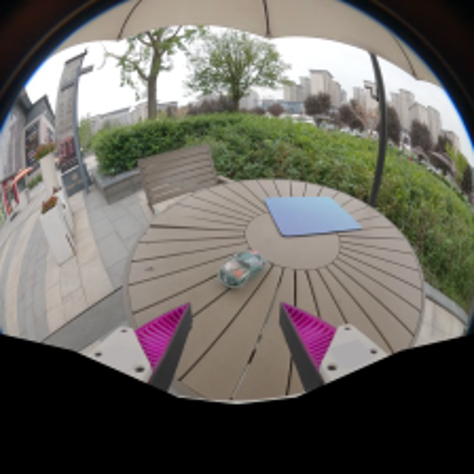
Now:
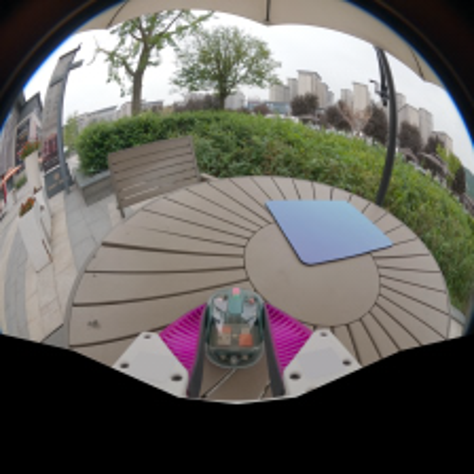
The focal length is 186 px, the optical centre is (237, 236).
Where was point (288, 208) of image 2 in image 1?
[280, 202]
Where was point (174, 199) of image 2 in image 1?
[199, 197]
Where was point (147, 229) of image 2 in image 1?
[182, 216]
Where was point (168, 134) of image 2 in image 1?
[185, 137]
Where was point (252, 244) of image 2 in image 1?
[251, 224]
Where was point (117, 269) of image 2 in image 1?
[164, 240]
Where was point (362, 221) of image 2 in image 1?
[339, 211]
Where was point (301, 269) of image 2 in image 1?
[280, 239]
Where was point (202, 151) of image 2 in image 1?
[218, 154]
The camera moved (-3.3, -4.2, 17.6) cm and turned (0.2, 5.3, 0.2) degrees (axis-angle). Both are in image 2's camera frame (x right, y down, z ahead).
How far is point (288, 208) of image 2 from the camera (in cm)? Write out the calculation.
Match in image 1: (280, 202)
Lens distortion: small
Corrected for the turn = (280, 202) rotated by (-0.2, -5.3, -0.2) degrees = (262, 203)
Disparity in x = 262 - 288 = -26 px
Pixels from centre = 262 - 237 = 25 px
Depth = (focal length · move right - pixels from centre · move ahead) / disparity = (186 · (-3.3) - 25 · 17.6) / (-26) = (-613.8 - 440) / (-26) = -1053.8 / (-26) = 40.5 cm
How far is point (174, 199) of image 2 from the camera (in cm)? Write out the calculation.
Match in image 1: (199, 197)
Lens distortion: small
Corrected for the turn = (199, 197) rotated by (-0.2, -5.3, -0.2) degrees = (181, 197)
Disparity in x = 181 - 174 = 7 px, too small to triangulate
Depth by eye ≈ 44.3 cm
